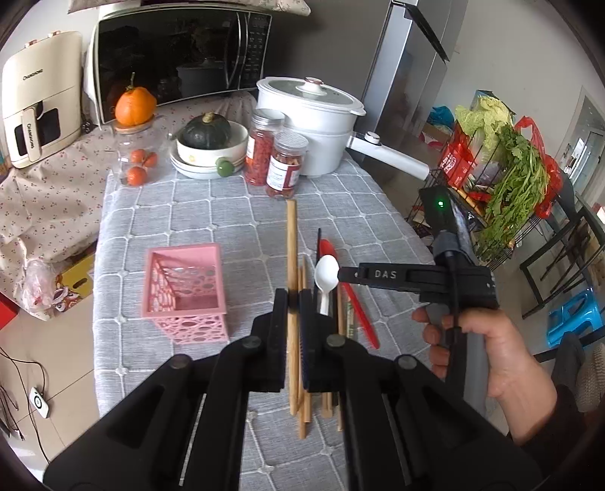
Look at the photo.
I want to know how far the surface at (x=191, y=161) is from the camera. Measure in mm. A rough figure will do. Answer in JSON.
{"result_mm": 391}
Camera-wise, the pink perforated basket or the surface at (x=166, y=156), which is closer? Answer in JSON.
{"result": "pink perforated basket"}
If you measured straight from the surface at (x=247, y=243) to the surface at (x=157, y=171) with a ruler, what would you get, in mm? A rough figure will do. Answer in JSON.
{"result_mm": 273}
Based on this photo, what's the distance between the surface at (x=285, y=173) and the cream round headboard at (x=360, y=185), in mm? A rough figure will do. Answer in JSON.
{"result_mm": null}
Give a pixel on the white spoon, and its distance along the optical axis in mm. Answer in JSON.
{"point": [327, 271], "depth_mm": 324}
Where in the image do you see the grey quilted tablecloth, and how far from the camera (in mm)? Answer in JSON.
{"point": [227, 212], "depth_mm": 387}
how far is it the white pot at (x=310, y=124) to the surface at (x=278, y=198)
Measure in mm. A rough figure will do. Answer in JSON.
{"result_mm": 153}
